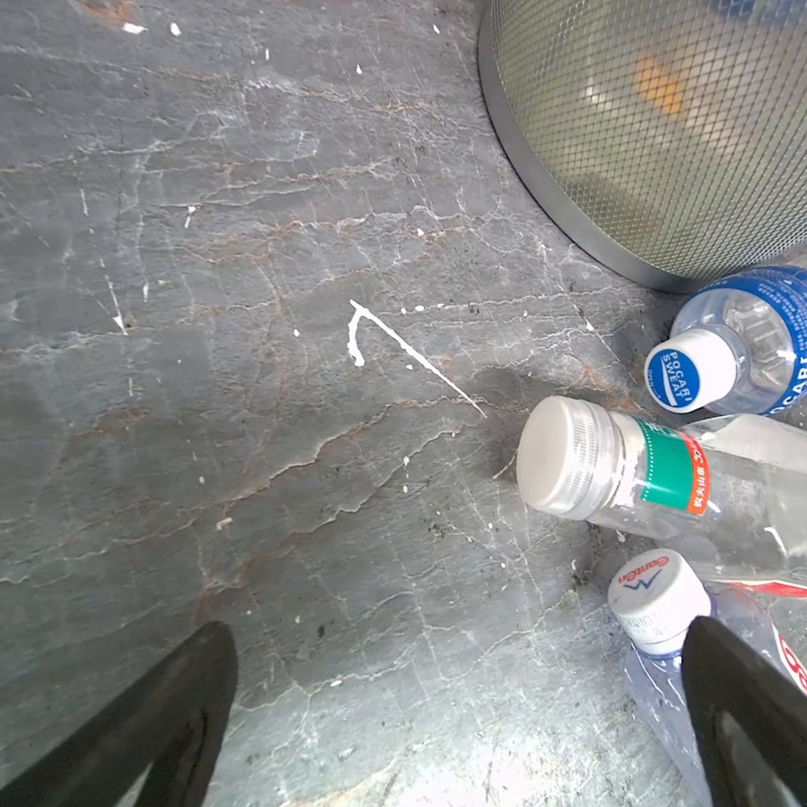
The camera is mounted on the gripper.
(1) With the gripper at the image centre, which of its sides is less likely to bump the bird-labelled bottle @ column 788, row 515, right or left?
Solution: left
(2) If I draw an arrow from the bird-labelled bottle @ column 788, row 515 to the gripper, does it point right or left?
Solution: left
(3) Which of the blue-labelled bottle @ column 770, row 330 or the bird-labelled bottle @ column 788, row 515 would a wiper moving upward from the image's bottom border reach sooner?
Solution: the bird-labelled bottle
